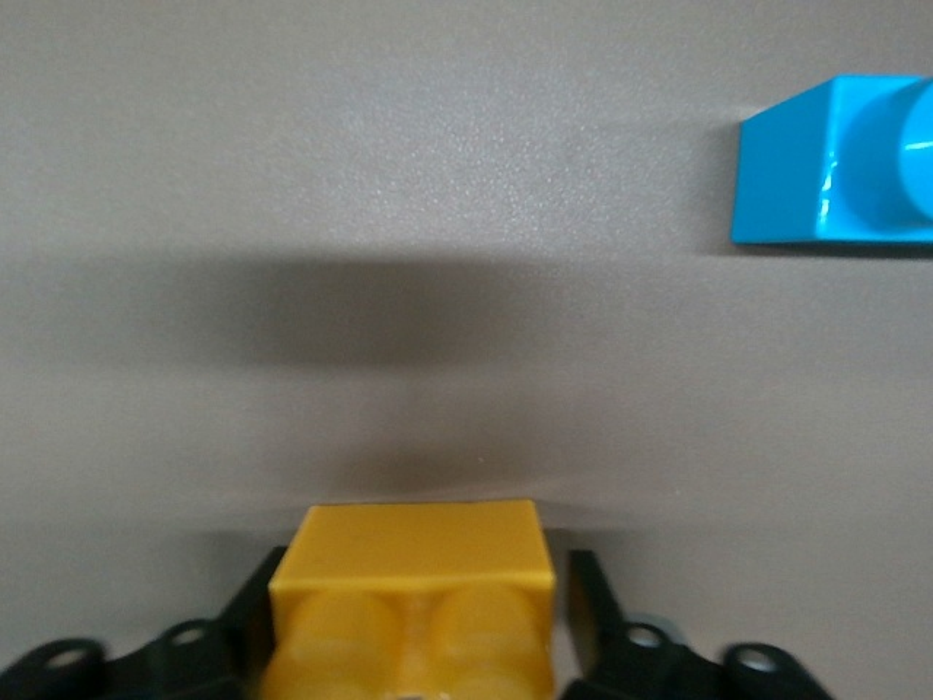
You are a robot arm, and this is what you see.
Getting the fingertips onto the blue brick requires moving 0.080 m right, 0.104 m up and 0.049 m back.
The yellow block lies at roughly 0.121 m from the camera.
